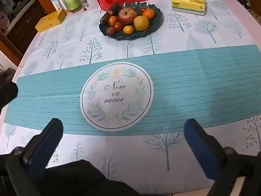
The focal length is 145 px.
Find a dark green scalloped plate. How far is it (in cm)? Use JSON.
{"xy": [157, 18], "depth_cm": 48.0}
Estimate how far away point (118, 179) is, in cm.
25.5
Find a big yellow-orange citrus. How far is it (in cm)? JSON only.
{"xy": [141, 23], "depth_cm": 45.1}
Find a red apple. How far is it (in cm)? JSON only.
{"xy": [128, 16], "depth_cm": 47.7}
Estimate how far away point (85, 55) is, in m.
0.50
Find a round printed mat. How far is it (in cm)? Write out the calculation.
Pixel: (116, 95)
Opposite edges: (83, 115), (150, 78)
Size in pixels = sqrt((150 - 83)^2 + (115 - 78)^2) = 77 px
Real size: about 20.4 cm
Distance = focal length * real size / size in pixels = 145 * 20.4 / 77 = 38.4 cm
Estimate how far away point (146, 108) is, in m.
0.33
